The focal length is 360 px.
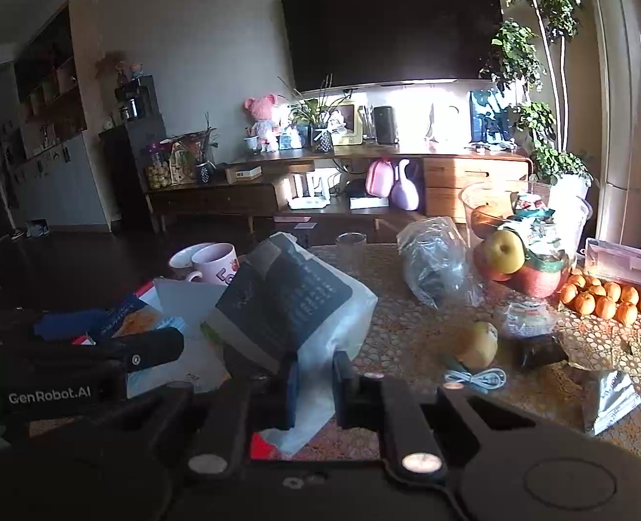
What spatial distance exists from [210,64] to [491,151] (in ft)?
6.119

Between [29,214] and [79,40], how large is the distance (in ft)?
8.559

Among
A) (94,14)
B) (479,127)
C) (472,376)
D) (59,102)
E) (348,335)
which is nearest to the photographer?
(348,335)

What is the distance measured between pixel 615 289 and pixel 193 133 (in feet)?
8.173

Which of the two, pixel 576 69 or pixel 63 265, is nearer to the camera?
pixel 576 69

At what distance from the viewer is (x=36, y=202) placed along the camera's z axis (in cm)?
339.1

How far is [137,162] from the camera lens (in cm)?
239.2

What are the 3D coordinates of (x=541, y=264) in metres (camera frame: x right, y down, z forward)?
(0.335, 0.004, 0.480)

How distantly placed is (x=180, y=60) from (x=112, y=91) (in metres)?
0.778

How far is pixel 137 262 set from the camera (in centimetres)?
223.6

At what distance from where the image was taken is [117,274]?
2125 millimetres

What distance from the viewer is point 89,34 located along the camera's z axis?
2.269 metres

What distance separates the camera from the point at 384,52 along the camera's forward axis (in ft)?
5.466

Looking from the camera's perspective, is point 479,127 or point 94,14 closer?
point 479,127

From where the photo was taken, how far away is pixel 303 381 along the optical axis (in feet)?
0.430

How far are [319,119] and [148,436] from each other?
2046 mm

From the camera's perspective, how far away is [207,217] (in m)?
2.627

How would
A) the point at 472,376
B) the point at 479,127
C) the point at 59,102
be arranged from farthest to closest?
the point at 59,102 > the point at 479,127 > the point at 472,376

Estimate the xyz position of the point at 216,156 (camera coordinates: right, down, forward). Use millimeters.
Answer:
(-739, -743, 2459)

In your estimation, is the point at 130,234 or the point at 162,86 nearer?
the point at 162,86

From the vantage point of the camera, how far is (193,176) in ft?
7.873

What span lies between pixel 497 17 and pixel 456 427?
1.946 metres

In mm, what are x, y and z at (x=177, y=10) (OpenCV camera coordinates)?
(-1015, -1812, 2024)
